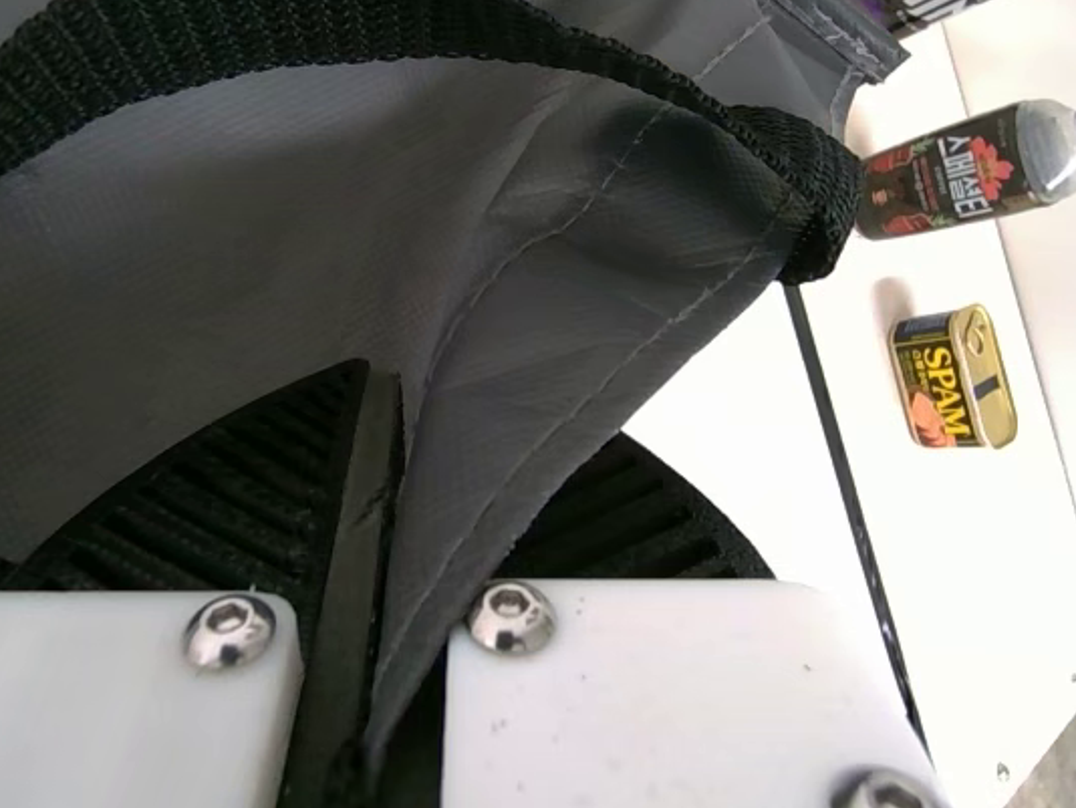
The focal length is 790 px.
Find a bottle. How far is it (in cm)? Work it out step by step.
Pixel: (1018, 158)
Opposite edges: (974, 118), (998, 216)
Size in the image = sqrt((998 - 974)**2 + (216 - 118)**2) = 101 px
True size ~ 6.2 cm
Distance = focal length * true size / size in the image = 790 * 6.2 / 101 = 48.5 cm
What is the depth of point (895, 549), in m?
0.53
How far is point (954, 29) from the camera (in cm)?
66.7
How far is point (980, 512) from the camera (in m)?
0.59
